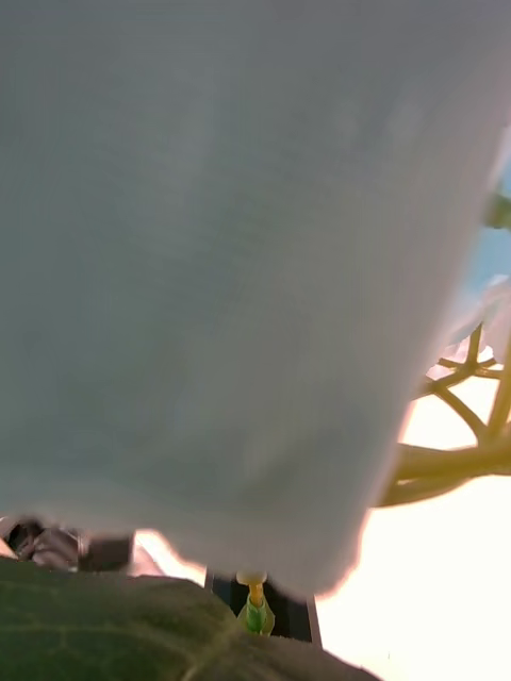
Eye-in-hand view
Q: Depth estimate for the point at 479,590, please. Answer in millimetres. A rough figure will do.
A: 323 mm
Q: Guess how far the point at 473,601 is from the lens. Answer in millimetres. A rough figure will do.
A: 320 mm
Q: depth from camera for the point at 466,619
Answer in millimetres. A rough figure will do.
A: 315 mm
Q: How far is the point at 473,601 to the point at 466,619 (millimetres)? A rough figure will do.
A: 14 mm
Q: Where along the depth axis is the point at 454,641, counting from the camera (millimetres)? A rough figure will do.
A: 311 mm
